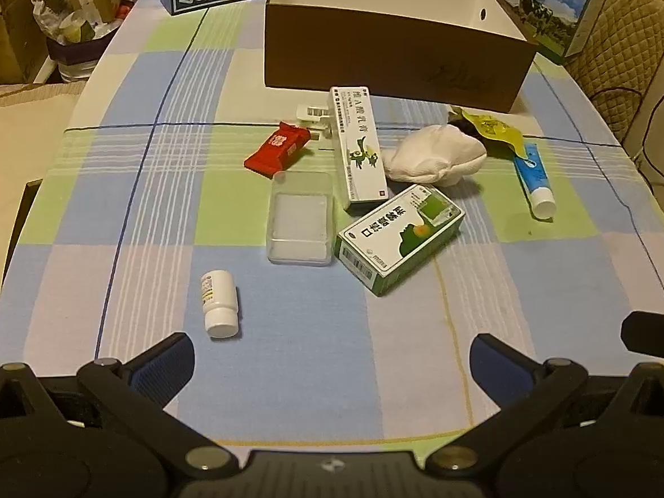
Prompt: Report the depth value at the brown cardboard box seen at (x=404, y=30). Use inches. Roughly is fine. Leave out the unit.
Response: 17

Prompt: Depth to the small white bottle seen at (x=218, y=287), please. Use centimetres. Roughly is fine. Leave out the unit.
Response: 31

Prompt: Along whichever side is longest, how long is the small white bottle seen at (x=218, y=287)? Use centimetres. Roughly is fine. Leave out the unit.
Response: 5

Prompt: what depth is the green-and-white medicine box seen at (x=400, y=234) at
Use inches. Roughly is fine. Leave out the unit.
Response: 14

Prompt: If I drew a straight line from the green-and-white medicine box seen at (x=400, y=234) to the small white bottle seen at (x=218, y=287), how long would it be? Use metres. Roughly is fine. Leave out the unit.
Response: 0.16

